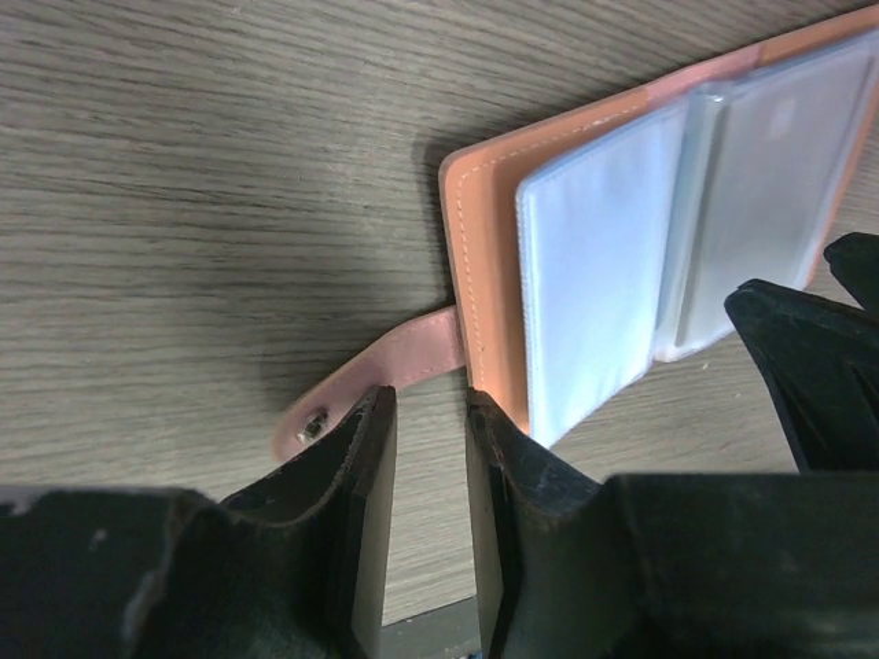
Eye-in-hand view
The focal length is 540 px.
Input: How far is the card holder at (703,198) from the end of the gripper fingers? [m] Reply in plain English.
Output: Straight-line range from the fingertips to the card holder at (703,198): 0.098 m.
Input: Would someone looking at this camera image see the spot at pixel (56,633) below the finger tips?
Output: Yes.
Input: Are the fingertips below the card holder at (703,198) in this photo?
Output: Yes.
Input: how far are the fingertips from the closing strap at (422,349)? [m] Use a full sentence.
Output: From the end effector fingertips to the closing strap it is 0.014 m.
